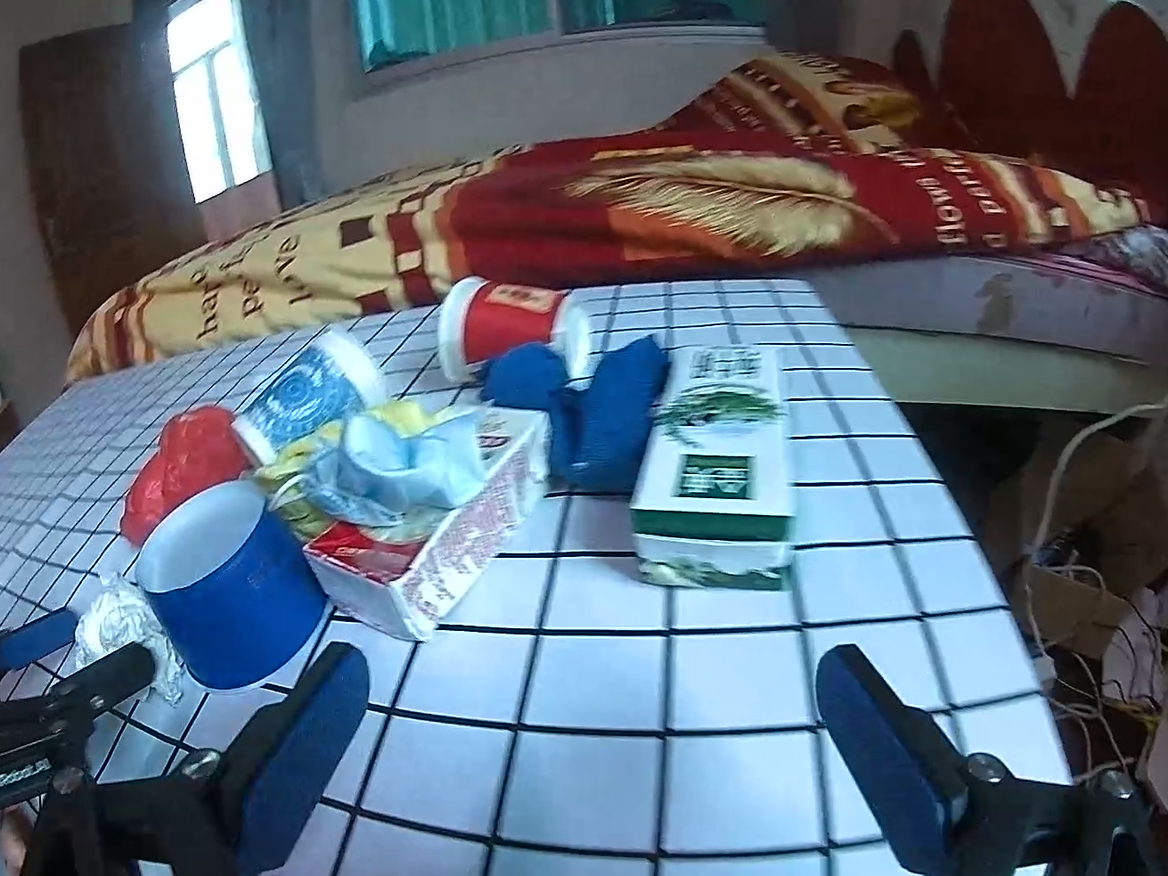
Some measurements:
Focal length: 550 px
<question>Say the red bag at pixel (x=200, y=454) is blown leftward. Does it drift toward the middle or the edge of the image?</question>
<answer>The edge.</answer>
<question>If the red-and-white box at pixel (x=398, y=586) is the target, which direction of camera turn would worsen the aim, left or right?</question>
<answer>Right.</answer>
